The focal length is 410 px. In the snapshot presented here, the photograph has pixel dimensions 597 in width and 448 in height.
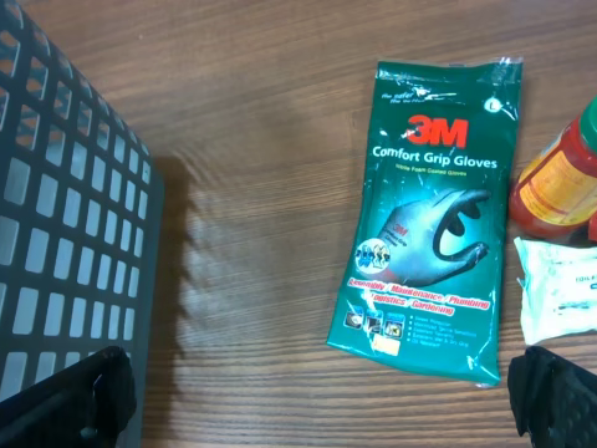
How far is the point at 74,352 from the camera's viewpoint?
28.6 cm

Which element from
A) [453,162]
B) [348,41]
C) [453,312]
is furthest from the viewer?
[348,41]

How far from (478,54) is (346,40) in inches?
5.65

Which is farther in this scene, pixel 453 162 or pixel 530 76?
pixel 530 76

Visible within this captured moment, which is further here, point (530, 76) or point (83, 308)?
point (530, 76)

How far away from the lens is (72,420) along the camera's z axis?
78mm

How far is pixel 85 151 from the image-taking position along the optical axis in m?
0.311

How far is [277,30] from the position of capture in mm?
480

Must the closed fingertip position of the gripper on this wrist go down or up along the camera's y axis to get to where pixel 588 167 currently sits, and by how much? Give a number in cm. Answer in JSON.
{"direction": "up", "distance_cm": 6.8}

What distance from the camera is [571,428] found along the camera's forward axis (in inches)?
2.91

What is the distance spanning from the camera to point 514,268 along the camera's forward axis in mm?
334

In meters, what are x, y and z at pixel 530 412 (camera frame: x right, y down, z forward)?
(0.053, 0.043, 0.088)

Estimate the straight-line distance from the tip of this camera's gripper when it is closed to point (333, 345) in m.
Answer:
0.253

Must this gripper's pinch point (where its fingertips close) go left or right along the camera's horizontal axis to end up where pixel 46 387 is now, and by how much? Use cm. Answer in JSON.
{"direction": "left", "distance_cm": 5.1}

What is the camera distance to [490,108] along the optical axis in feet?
1.198

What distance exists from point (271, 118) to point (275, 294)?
0.625 feet

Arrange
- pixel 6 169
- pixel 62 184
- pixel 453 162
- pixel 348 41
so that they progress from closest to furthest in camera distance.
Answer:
pixel 6 169, pixel 62 184, pixel 453 162, pixel 348 41

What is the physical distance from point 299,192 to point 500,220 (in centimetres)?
19.0

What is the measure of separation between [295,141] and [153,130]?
17.3 centimetres

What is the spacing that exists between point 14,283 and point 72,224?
2.34 inches

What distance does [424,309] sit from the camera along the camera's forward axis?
1.066 feet

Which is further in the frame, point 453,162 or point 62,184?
point 453,162

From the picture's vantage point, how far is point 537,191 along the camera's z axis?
280 mm

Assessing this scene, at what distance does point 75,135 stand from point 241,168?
166 mm

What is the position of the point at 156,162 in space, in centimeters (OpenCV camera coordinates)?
(-15.8, -6.9, 46.4)

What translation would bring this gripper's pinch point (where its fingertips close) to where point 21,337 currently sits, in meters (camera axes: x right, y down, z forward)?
(-0.167, 0.033, 0.151)

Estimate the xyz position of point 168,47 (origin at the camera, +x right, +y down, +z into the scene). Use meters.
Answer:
(-0.161, -0.219, 0.514)
